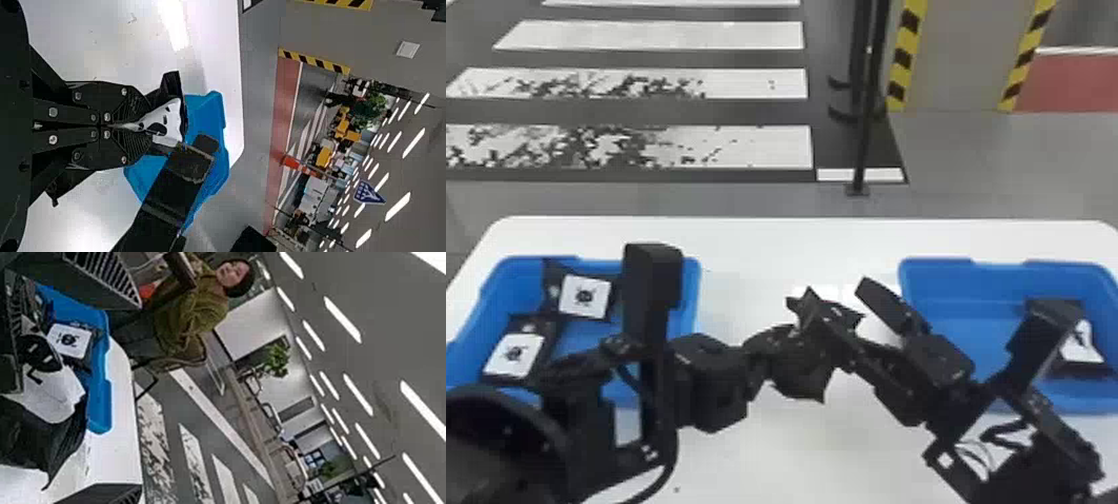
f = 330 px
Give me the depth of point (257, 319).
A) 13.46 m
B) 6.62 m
B
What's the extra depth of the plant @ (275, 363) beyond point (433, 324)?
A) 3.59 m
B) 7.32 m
A
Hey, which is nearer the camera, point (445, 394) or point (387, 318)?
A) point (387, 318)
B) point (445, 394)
B
